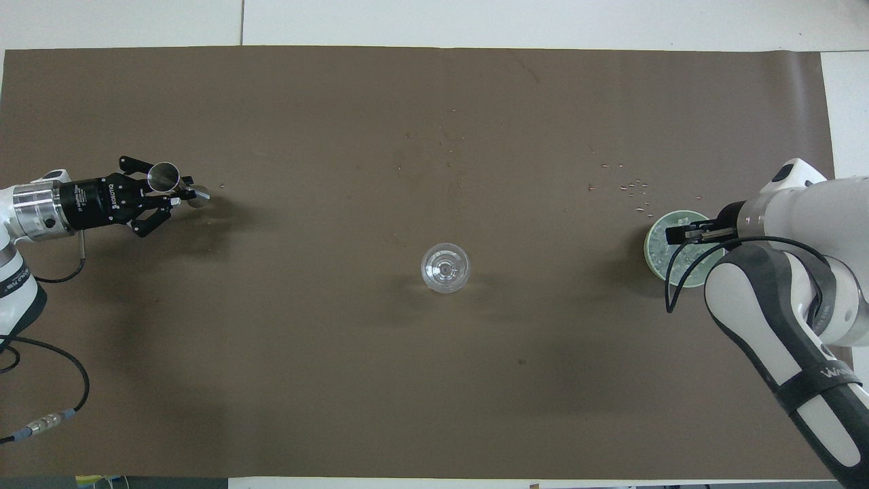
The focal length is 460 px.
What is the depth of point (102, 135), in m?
0.882
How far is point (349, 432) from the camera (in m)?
0.815
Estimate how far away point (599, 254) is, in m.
0.852
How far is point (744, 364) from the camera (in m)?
0.838
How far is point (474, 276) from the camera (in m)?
0.856
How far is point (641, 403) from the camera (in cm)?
82.1
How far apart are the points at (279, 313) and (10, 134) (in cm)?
62.4
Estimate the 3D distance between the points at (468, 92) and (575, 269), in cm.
38.8
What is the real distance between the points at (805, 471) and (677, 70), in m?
0.757
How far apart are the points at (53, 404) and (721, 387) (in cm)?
118.3
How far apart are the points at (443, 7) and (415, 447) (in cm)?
82.9
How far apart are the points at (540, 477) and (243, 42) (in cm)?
97.7
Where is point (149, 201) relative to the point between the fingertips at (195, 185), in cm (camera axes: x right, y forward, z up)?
-5.1, -4.2, -3.0
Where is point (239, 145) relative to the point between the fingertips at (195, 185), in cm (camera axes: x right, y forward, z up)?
3.1, 10.5, 8.9
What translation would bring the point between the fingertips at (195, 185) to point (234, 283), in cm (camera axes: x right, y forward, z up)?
3.5, 7.1, -16.8
